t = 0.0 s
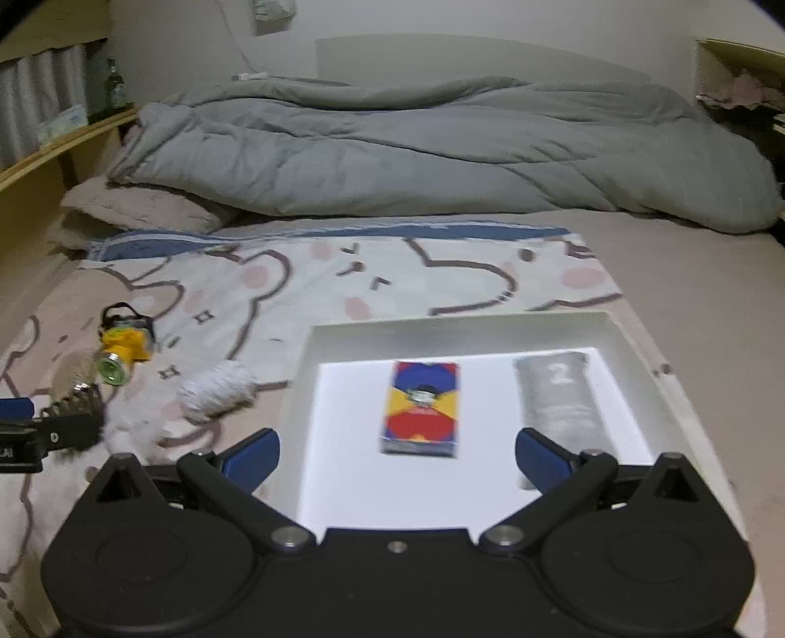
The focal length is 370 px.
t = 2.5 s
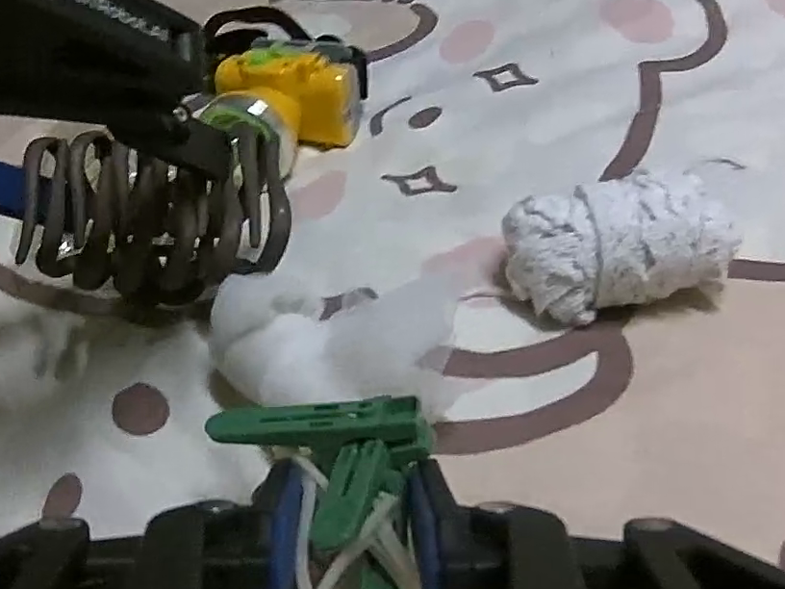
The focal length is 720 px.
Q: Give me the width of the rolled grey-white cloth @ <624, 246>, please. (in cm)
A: The rolled grey-white cloth @ <624, 246>: about 4.3cm.
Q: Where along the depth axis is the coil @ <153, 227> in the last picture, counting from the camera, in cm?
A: Depth: 23.5cm.
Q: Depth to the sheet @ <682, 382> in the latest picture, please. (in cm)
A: Estimated at 21.0cm.
